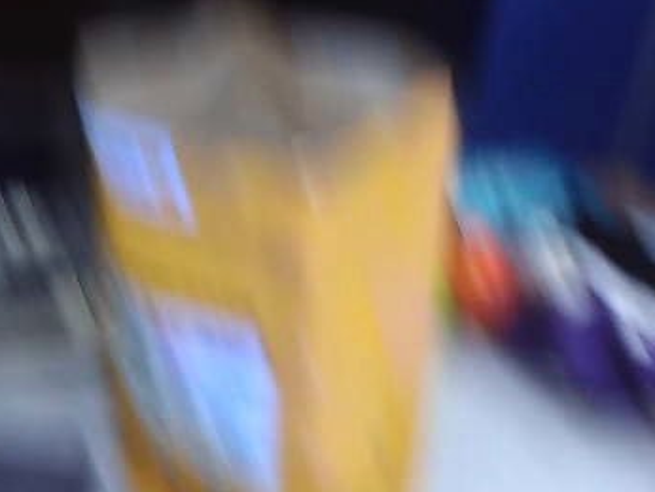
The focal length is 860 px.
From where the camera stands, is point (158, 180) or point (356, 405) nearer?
point (158, 180)

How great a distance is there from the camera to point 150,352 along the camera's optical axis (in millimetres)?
394

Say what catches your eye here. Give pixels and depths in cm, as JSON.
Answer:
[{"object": "yellow paper bag", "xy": [271, 303], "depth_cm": 33.3}]

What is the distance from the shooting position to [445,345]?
715 mm

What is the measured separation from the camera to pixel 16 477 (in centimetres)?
48.5

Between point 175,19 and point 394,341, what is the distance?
32.0 cm

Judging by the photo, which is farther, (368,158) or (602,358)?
(602,358)

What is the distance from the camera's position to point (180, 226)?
33.0 centimetres

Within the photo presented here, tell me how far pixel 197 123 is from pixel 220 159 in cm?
13.2

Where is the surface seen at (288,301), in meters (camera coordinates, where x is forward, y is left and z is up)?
(0.328, 0.015, -0.021)

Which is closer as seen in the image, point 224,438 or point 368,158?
point 368,158

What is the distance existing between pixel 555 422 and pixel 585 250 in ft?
0.50

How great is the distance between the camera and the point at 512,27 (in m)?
0.91

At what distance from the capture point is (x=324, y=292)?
0.33 meters

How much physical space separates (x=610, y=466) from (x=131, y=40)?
0.44m

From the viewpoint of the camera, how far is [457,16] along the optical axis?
0.71 metres

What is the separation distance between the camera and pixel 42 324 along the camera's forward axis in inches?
23.66

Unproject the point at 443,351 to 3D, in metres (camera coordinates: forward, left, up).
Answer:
(0.706, -0.094, -0.085)
